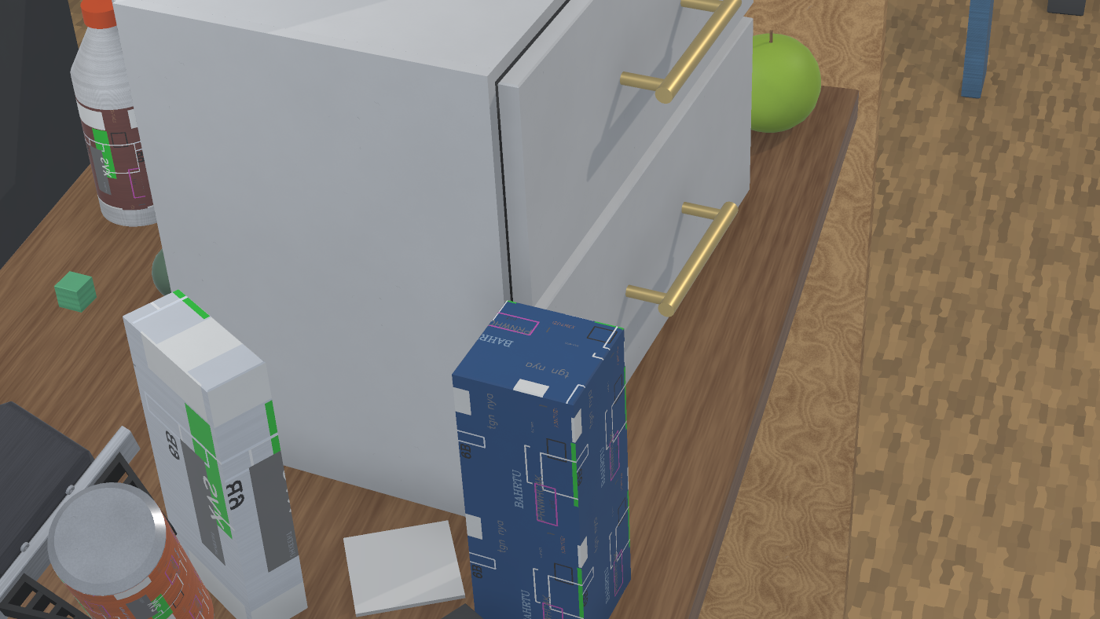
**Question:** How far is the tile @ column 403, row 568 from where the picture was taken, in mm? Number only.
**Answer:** 1181

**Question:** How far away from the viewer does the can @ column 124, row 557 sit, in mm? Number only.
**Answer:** 871

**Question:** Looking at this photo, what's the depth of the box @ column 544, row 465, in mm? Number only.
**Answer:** 1039

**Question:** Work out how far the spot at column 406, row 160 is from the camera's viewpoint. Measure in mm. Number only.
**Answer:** 1064

